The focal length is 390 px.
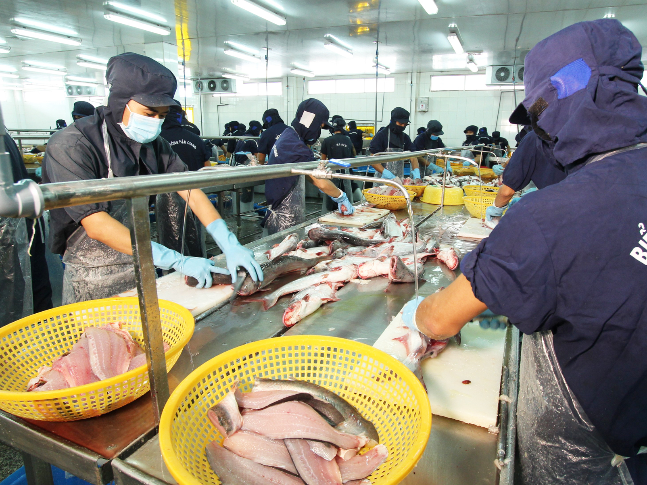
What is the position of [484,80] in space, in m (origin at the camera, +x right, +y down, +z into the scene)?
(6.65, -6.68, 16.00)

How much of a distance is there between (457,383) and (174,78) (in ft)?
8.18

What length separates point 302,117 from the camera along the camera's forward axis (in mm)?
5107

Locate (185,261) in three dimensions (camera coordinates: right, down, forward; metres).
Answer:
(-0.83, 0.12, 2.41)

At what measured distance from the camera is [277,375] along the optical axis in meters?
1.46

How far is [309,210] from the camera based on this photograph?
10.4 meters

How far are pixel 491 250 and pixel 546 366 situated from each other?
0.50m

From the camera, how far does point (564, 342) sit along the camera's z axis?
122 centimetres

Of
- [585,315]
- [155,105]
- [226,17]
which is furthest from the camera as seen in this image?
[226,17]

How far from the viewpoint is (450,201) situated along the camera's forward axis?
5562 millimetres

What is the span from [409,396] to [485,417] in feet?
1.40

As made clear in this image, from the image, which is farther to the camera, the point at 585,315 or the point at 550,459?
the point at 550,459

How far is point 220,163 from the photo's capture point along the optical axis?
1076cm

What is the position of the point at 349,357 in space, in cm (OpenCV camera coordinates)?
(10, 42, 142)

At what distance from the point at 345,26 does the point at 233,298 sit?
9965 millimetres

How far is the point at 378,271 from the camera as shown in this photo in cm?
273

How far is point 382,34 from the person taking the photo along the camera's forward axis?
10962 mm

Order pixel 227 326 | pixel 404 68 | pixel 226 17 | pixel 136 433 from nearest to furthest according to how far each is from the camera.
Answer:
pixel 136 433, pixel 227 326, pixel 226 17, pixel 404 68

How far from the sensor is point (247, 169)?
1.49 m

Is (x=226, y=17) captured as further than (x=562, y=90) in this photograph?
Yes

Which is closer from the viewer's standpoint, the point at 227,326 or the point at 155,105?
the point at 227,326

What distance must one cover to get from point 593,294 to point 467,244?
103 inches

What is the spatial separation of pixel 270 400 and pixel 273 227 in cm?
389
